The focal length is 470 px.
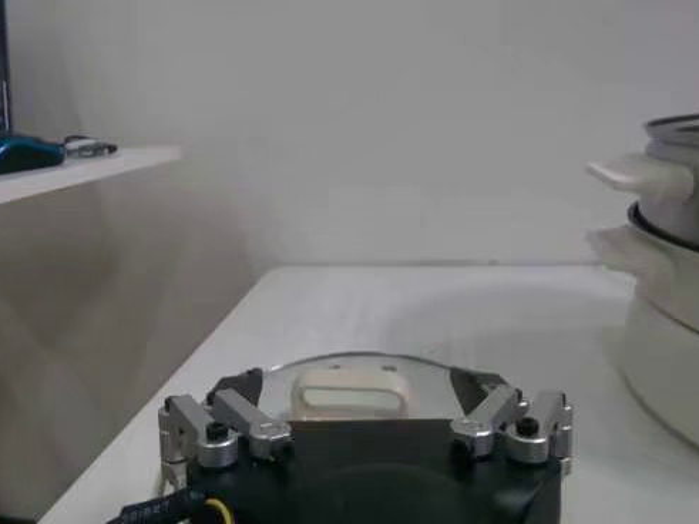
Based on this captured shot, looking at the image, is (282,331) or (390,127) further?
(390,127)

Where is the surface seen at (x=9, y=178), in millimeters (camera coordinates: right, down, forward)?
(-301, -74, 400)

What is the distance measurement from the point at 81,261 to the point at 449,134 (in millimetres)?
692

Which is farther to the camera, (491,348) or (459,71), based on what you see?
(459,71)

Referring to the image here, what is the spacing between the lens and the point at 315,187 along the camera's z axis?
733mm

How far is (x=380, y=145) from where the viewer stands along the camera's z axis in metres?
0.696

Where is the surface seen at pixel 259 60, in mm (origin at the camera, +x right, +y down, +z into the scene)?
(-132, -295, 683)

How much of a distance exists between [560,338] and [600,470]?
194 millimetres

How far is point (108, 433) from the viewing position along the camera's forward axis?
99.5 centimetres

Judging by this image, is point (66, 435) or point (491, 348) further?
point (66, 435)

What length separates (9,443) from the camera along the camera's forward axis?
106.6 cm

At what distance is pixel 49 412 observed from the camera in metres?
1.006

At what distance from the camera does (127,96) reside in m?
0.734

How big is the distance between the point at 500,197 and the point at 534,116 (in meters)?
0.118

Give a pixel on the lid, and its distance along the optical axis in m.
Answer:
[358,373], 0.333 m

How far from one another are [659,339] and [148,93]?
29.06 inches

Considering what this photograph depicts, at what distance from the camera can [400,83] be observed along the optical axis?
0.663m

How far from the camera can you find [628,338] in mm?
408
